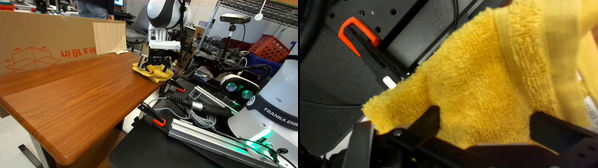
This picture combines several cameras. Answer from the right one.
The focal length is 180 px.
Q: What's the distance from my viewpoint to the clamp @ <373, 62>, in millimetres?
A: Roughly 187 millimetres.
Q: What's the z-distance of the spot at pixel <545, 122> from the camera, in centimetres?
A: It's roughly 12.5 centimetres from the lens.
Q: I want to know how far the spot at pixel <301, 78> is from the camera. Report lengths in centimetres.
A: Roughly 23.3 centimetres.
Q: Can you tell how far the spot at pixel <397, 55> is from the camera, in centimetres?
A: It's about 20.5 centimetres away.
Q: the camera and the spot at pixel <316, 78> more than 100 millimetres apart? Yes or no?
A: yes
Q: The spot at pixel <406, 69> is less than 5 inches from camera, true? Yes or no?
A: no
